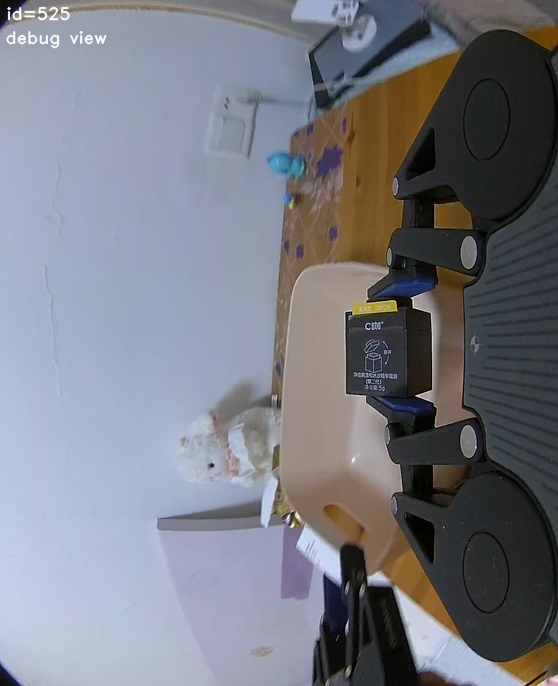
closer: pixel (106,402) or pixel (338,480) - pixel (338,480)
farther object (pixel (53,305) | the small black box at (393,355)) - pixel (53,305)
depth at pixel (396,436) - 0.10 metres
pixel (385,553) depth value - 0.22 metres
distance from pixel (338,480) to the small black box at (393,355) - 0.35 metres
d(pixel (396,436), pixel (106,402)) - 0.58 metres
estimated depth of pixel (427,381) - 0.12 metres
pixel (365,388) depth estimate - 0.13 metres
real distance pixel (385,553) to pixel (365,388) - 0.19 metres
